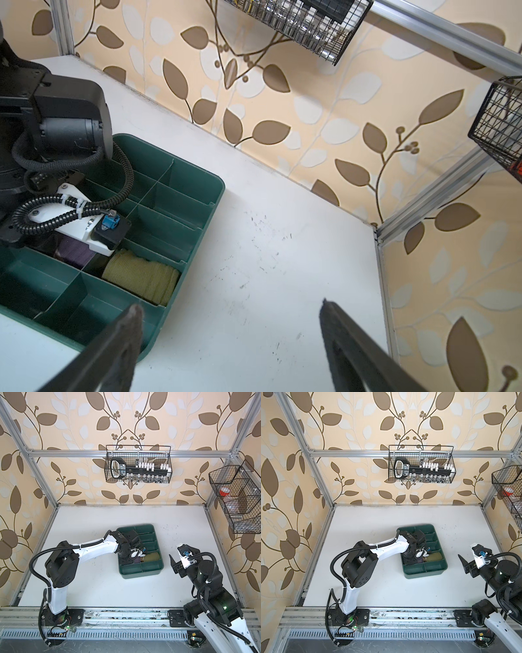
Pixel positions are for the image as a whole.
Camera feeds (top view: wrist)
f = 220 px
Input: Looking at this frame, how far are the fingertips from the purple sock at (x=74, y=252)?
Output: 10.8 in
